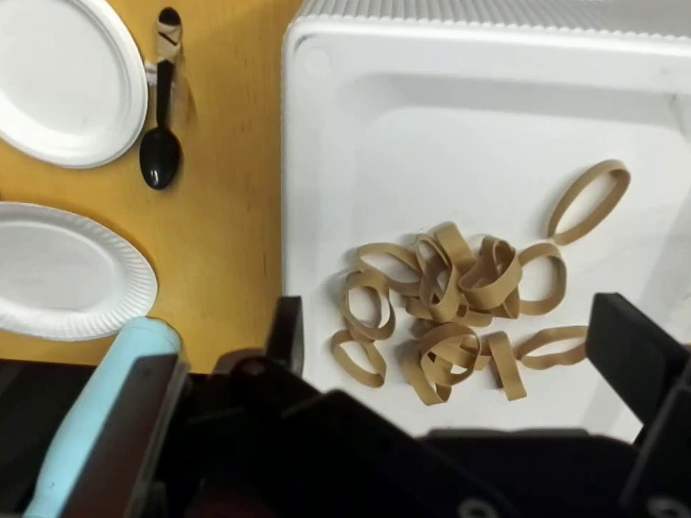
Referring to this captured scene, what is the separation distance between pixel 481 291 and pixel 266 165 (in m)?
0.249

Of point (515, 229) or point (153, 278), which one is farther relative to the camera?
point (153, 278)

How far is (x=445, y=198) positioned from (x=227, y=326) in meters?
0.363

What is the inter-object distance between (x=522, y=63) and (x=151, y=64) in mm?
311

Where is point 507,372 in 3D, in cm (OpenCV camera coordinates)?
(11.1, 7.8, 36.0)

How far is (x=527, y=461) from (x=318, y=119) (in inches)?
9.03

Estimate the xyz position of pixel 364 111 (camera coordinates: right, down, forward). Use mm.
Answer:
(10, -78, 280)

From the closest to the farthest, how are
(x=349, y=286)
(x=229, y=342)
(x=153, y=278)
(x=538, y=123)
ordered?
(x=538, y=123)
(x=349, y=286)
(x=153, y=278)
(x=229, y=342)

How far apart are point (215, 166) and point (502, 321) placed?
0.945ft

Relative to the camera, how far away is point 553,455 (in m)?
0.086

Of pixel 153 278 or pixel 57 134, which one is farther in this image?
pixel 153 278

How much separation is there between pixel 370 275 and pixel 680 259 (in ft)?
0.609

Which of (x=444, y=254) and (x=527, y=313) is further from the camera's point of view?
(x=527, y=313)

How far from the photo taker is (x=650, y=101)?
0.262 metres

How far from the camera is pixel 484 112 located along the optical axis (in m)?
0.277

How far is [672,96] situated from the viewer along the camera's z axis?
25.8 centimetres

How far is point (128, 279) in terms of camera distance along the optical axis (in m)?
0.560

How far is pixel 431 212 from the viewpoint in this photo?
312 millimetres

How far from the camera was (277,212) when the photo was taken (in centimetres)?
50.3

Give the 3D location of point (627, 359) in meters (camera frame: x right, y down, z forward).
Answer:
(0.073, 0.026, 0.136)

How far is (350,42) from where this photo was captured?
25.5cm

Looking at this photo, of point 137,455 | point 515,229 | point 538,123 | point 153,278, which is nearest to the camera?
point 137,455

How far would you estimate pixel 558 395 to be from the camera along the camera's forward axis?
0.386m
